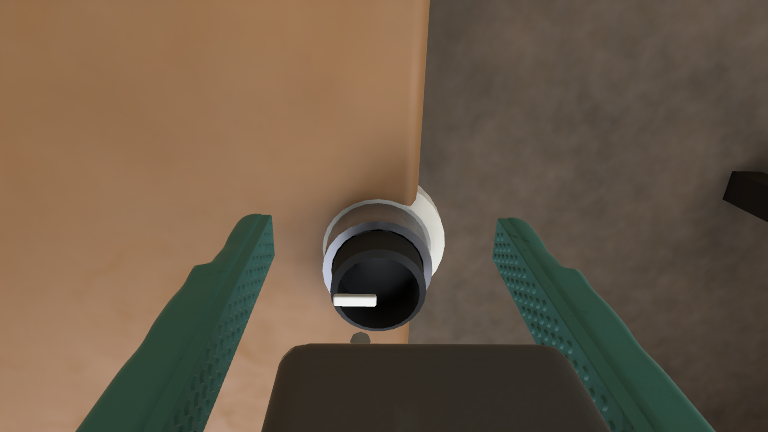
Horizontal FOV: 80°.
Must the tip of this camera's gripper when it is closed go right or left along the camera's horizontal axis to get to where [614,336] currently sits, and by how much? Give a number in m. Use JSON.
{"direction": "right", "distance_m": 0.051}

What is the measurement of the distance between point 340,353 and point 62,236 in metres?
0.240

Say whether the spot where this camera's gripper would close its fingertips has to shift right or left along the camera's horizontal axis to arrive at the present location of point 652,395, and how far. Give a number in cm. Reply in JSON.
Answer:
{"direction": "right", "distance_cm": 5.0}

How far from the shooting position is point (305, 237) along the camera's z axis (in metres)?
0.233

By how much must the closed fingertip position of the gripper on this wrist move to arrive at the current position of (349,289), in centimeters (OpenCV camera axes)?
(-1.7, 2.8, 5.2)

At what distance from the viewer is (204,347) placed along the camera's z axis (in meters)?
0.097

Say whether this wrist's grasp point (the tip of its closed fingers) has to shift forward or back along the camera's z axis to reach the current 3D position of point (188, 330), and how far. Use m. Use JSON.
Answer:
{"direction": "back", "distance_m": 0.068}

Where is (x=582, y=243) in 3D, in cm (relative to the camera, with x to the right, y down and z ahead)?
(48.5, 6.7, 112.2)

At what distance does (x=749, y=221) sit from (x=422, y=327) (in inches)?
32.98

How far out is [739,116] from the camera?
1009 mm

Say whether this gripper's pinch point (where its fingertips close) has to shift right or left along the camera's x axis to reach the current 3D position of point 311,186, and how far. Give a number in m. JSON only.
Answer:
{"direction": "left", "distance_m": 0.036}

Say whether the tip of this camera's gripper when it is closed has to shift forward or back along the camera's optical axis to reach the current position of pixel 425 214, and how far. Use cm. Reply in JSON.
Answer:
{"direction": "forward", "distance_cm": 6.4}

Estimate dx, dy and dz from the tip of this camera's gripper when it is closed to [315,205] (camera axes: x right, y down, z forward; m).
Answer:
(-0.034, -0.013, 0.058)

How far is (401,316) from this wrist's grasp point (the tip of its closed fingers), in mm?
56

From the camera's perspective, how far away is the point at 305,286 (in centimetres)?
24.5

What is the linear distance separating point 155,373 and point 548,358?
75 mm

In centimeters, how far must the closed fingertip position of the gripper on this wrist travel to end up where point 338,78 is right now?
7.9

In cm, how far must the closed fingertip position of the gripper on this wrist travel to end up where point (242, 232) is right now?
5.0

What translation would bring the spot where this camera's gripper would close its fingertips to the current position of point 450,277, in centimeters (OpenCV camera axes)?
(16.6, 14.6, 98.1)

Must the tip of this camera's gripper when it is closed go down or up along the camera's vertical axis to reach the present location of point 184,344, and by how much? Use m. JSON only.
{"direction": "down", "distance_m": 0.019}
